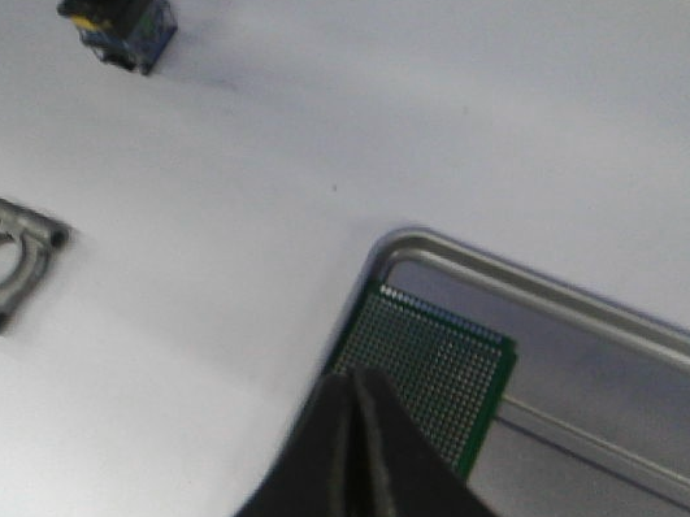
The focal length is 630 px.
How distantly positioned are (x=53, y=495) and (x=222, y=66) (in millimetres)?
195

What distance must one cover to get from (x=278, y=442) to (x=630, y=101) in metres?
0.197

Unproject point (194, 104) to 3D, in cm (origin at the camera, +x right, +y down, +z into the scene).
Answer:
(-7.0, -7.1, 29.5)

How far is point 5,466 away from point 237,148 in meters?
0.156

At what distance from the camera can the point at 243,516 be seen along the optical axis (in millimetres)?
73

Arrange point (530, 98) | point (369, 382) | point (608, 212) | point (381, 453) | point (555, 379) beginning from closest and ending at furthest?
point (381, 453)
point (369, 382)
point (555, 379)
point (608, 212)
point (530, 98)

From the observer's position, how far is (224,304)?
0.847ft

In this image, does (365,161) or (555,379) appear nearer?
(555,379)

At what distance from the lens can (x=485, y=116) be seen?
0.892ft

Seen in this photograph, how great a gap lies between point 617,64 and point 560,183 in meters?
0.062

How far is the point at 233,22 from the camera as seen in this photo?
309mm

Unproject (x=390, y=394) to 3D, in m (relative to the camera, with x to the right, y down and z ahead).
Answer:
(0.007, 0.022, 0.103)

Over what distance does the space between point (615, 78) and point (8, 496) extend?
0.292 metres

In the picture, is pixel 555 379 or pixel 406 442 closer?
pixel 406 442

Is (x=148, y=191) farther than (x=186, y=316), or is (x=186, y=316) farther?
(x=148, y=191)

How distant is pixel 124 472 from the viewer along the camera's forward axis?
239mm

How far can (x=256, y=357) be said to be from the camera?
0.249 m

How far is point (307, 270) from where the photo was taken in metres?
0.259

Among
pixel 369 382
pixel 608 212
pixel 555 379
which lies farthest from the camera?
pixel 608 212

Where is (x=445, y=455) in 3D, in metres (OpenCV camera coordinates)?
(0.035, 0.068, 0.222)

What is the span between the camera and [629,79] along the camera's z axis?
0.877 ft

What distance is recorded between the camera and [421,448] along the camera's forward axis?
8.6 centimetres

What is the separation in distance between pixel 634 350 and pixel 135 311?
0.192 m
